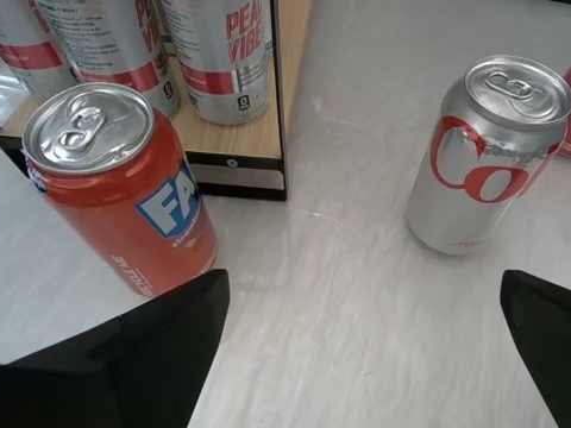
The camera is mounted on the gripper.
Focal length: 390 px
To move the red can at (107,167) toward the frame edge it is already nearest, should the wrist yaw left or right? right
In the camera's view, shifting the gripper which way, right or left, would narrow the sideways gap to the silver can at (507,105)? right
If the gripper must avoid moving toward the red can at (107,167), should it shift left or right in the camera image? right
